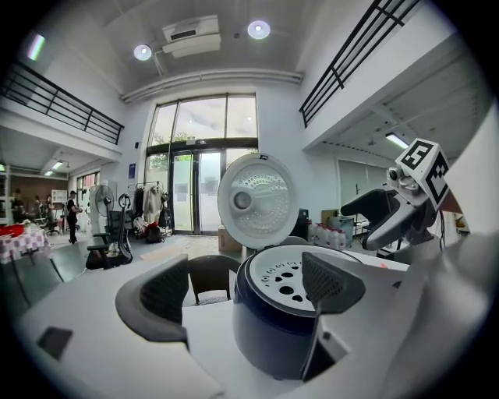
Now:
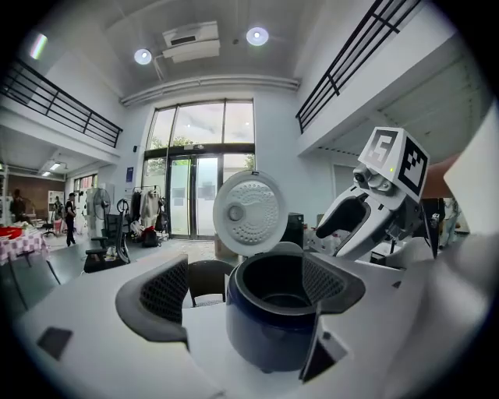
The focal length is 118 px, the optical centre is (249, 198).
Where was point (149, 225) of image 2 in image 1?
[152, 221]
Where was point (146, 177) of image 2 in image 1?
[149, 173]
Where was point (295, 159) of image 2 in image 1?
[299, 154]
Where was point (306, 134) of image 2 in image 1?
[310, 128]
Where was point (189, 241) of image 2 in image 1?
[192, 237]
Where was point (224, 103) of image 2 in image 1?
[226, 97]
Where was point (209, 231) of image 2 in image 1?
[212, 227]
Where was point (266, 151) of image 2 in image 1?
[269, 146]
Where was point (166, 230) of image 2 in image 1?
[169, 226]
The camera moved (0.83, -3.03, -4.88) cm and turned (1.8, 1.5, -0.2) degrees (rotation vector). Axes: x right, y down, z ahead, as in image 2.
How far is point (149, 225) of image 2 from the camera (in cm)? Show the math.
Same point in image 1: (152, 221)
Lens distortion: too large to triangulate
Estimated depth ≈ 301.4 cm
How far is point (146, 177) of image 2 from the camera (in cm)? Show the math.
Same point in image 1: (149, 173)
Lens distortion: too large to triangulate
Estimated depth ≈ 350.8 cm
